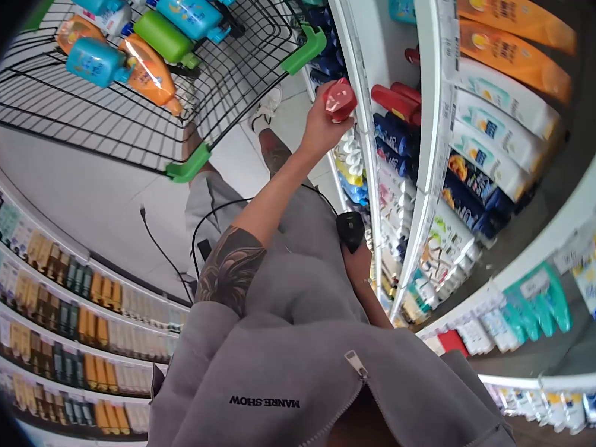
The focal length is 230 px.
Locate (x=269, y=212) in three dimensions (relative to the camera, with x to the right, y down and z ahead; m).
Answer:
(-0.041, -0.016, 0.331)

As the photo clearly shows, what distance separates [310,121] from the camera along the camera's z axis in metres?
0.364

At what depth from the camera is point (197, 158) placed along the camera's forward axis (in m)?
0.364

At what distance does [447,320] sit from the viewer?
29.11 inches

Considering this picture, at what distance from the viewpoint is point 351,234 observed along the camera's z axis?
0.511 metres

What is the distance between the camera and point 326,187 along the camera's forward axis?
5.079ft

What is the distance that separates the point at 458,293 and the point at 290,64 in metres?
1.278

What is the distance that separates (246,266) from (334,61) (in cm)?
78.5

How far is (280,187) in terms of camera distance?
34.0cm

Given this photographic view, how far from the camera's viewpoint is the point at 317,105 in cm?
35.7

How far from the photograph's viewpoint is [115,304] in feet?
3.910

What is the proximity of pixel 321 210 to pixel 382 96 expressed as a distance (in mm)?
404

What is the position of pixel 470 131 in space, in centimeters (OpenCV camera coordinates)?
(31.0, -17.1, 30.5)

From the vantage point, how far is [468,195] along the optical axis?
1.307ft

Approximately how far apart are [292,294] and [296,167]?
0.657ft

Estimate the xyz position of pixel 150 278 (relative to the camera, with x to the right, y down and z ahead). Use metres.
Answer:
(-1.291, 0.468, 1.659)

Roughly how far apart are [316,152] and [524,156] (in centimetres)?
34.9

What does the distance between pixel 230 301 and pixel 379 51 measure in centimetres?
72.4
